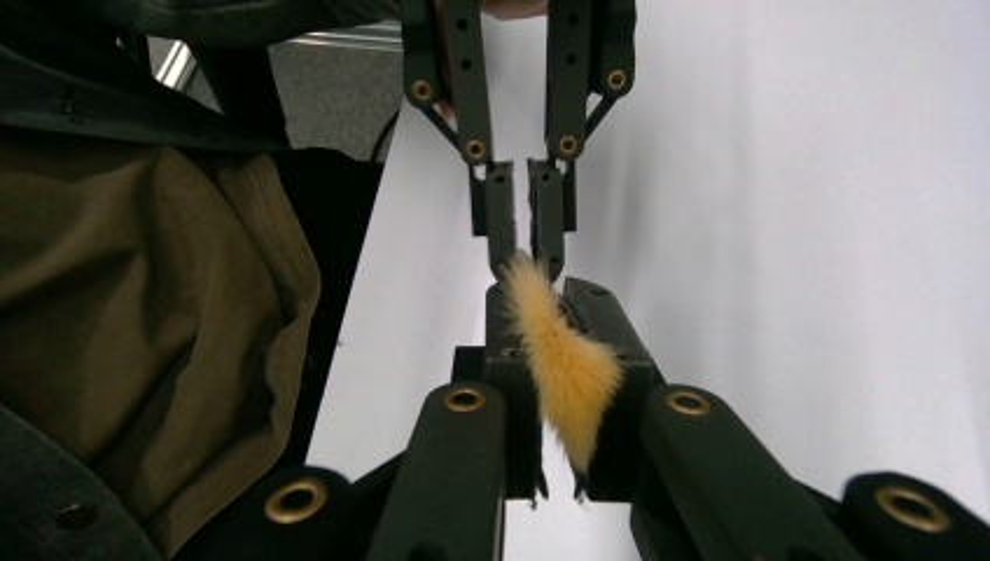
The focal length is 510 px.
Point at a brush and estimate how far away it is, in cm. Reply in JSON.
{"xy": [575, 368], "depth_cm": 7.8}
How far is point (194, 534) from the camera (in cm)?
30.0
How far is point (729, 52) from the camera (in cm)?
31.2
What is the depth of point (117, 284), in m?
0.304
